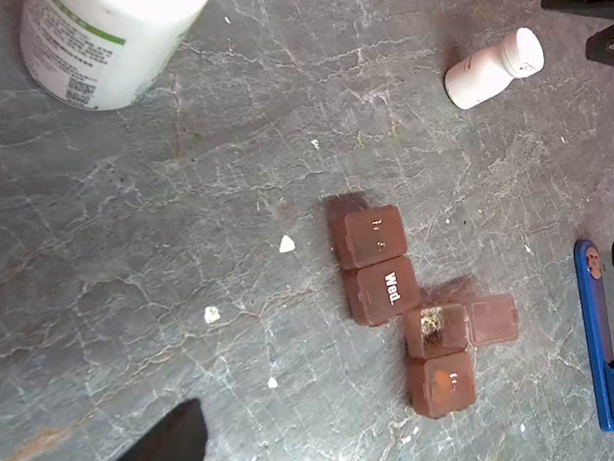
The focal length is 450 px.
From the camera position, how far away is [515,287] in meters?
0.341

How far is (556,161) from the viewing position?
1.322ft

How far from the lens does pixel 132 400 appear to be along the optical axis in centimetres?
21.6

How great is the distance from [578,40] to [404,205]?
372 mm

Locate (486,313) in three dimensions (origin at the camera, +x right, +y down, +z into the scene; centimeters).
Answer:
(11.7, 5.1, 28.6)

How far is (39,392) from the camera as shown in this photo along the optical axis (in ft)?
0.667

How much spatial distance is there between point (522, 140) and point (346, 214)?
0.226 meters

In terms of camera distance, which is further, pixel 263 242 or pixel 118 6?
pixel 263 242

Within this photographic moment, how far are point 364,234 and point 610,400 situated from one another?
286mm

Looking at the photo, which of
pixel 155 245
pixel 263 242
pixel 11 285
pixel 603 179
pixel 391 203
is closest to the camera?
pixel 11 285

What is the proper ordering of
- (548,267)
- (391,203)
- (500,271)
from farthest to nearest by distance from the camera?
(548,267)
(500,271)
(391,203)

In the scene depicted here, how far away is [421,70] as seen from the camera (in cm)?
33.0

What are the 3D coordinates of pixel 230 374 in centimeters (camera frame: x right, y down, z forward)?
(-3.2, 6.0, 23.4)

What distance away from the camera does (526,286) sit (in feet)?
1.141

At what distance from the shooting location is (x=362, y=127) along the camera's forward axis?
0.294m

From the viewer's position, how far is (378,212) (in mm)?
260

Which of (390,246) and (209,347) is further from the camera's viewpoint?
(390,246)

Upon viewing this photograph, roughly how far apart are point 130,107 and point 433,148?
0.196 metres

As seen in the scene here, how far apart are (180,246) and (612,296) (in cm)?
36.9

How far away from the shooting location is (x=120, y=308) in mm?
218

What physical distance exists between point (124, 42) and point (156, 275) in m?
0.098

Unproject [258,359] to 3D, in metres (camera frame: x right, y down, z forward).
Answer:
(-0.020, 0.057, 0.241)
